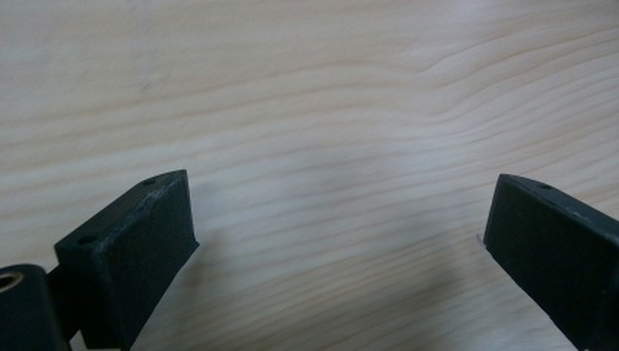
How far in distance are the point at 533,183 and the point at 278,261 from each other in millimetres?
77

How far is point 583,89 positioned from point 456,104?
64 mm

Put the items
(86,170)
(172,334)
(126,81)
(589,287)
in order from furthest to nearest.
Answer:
1. (126,81)
2. (86,170)
3. (172,334)
4. (589,287)

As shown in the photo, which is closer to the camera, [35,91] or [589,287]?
[589,287]

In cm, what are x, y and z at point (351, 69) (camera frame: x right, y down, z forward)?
(2.0, -4.8, 14.5)

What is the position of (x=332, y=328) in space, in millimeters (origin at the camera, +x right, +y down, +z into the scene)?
(7, 46, 95)

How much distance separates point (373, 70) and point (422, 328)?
107 millimetres

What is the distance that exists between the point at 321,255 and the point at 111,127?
0.311ft

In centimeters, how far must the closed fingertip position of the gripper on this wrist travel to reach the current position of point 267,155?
3.1

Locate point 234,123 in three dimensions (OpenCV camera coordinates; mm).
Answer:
(-30, -21, 128)

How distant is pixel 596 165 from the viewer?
0.127 m

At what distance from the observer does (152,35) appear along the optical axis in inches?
5.81

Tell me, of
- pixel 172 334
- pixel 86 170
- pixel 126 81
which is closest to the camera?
pixel 172 334

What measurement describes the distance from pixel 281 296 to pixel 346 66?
0.103 metres

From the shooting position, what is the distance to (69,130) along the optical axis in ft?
0.397

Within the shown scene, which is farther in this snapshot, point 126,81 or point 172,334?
point 126,81

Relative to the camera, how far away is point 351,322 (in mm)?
96

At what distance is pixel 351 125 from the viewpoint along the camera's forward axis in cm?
13.0

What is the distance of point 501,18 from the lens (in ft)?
0.550

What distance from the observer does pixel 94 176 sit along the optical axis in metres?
0.113

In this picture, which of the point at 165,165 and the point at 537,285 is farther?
the point at 165,165

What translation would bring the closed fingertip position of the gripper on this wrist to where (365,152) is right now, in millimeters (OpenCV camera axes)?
(12, -15, 12)

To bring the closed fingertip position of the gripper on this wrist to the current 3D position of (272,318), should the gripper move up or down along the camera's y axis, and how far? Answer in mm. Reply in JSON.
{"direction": "down", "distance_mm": 36}

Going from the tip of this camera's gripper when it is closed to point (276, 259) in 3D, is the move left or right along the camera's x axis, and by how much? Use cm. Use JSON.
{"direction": "left", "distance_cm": 2.1}

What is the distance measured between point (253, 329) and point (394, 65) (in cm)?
12.5

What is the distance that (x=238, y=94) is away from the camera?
0.135 meters

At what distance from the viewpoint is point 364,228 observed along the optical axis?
0.110 m
